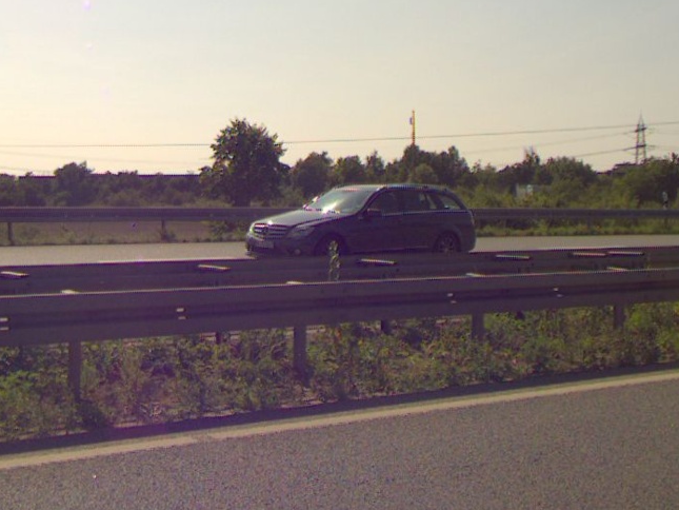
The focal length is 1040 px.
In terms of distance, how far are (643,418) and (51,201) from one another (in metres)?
17.5

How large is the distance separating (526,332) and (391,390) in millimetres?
2955

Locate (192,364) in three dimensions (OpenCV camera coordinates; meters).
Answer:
(-1.14, 0.81, 8.02)

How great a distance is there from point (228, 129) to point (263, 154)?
1.26 meters

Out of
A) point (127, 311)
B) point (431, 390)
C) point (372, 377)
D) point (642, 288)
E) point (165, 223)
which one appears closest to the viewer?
point (127, 311)

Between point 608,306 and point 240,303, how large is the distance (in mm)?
4753

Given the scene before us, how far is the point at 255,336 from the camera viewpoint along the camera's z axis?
883 centimetres

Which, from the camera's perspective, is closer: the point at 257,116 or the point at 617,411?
the point at 617,411

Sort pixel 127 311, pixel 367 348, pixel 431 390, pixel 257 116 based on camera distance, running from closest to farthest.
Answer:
pixel 127 311 → pixel 431 390 → pixel 367 348 → pixel 257 116

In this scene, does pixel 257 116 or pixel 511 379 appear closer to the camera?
pixel 511 379

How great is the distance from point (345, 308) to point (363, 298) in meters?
0.19

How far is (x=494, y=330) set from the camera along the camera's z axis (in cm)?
1029

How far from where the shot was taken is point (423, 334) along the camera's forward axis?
911 centimetres

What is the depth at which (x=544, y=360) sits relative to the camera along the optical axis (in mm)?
9007

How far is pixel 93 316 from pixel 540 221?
27552mm

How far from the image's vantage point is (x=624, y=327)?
36.1ft

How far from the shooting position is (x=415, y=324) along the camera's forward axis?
10278 millimetres

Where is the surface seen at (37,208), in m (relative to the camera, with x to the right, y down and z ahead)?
(-6.63, -0.95, 22.14)

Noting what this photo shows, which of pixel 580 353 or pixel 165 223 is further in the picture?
pixel 165 223

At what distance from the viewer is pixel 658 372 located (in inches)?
345

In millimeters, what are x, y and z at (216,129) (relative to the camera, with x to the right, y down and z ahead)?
(-3648, -3567, 30463)

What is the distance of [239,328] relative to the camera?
8.88 metres

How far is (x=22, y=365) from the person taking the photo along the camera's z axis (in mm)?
6787
